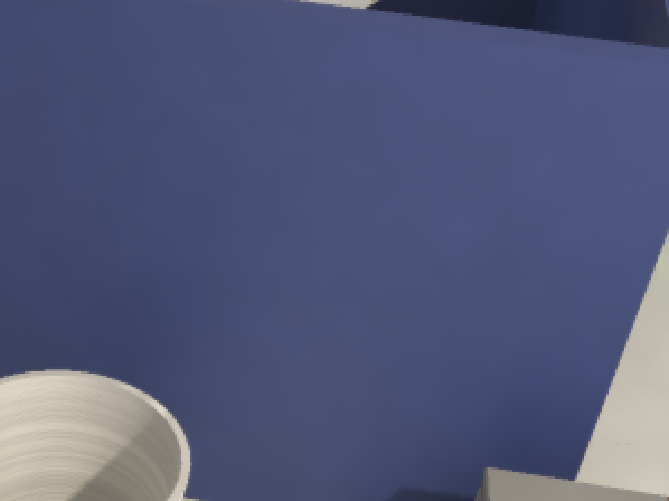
* **camera range to the spot at <224, 470> (centimeters):** 52.8
* **the cup located at <57, 490> depth value (centimeters):** 47.5
* **lens-to-spot at <1, 419> distance (centimeters):** 45.1
* **viewer distance to the spot at <330, 383> (centimeters):** 49.8
* **sensor-to-spot at <350, 1> distance (centimeters):** 64.0
